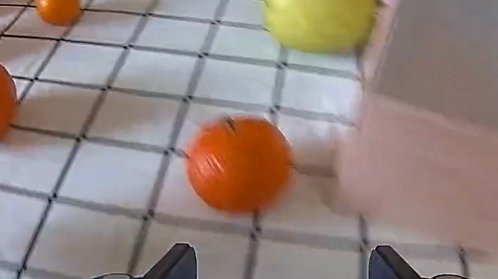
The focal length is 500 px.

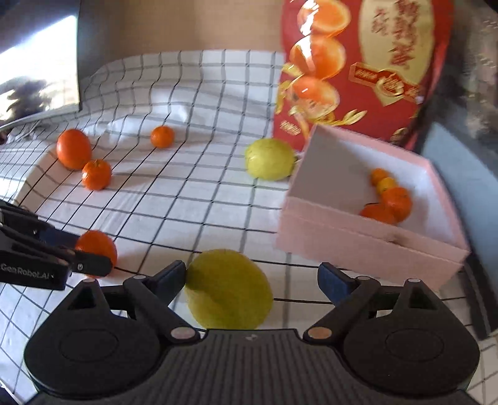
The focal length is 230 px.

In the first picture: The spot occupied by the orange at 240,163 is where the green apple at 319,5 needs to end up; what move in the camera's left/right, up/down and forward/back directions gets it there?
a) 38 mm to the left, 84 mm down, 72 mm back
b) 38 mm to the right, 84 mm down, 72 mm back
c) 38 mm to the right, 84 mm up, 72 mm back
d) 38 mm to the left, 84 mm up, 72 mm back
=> a
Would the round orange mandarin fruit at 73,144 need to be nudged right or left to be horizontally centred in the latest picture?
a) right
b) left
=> a
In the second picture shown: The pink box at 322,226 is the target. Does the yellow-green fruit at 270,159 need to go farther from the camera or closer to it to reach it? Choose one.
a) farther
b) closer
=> b
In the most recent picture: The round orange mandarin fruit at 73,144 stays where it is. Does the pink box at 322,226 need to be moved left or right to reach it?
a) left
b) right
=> a
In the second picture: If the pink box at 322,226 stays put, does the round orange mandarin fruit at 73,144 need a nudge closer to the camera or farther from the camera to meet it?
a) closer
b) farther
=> a
